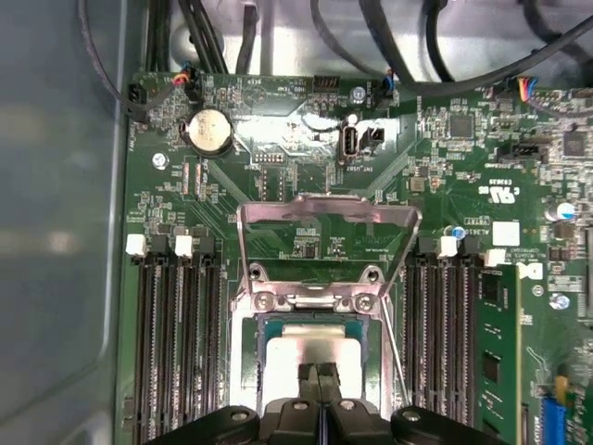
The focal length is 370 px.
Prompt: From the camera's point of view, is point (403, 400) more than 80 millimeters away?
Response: yep

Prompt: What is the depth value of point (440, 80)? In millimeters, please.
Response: 194 millimeters

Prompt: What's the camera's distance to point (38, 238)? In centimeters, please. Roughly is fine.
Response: 12 centimeters

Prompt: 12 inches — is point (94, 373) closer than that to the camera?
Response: yep

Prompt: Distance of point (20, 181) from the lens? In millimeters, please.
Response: 110 millimeters

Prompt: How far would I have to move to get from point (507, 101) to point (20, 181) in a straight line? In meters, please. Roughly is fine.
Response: 0.21 meters

